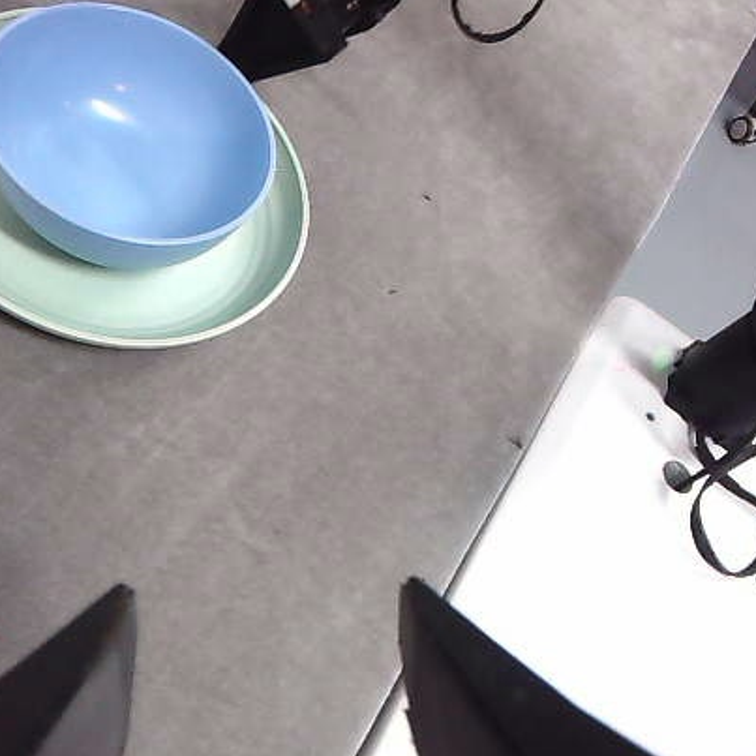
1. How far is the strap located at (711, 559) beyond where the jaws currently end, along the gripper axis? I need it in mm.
Approximately 300 millimetres.
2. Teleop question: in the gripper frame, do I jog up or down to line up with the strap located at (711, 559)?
Down.
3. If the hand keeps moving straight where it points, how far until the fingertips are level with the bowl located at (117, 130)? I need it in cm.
Approximately 35.7 centimetres.
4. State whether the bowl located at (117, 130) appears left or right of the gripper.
Left.
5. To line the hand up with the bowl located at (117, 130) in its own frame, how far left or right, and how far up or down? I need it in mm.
80 millimetres to the left, 49 millimetres up.
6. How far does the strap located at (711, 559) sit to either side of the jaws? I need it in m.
0.238 metres to the right.
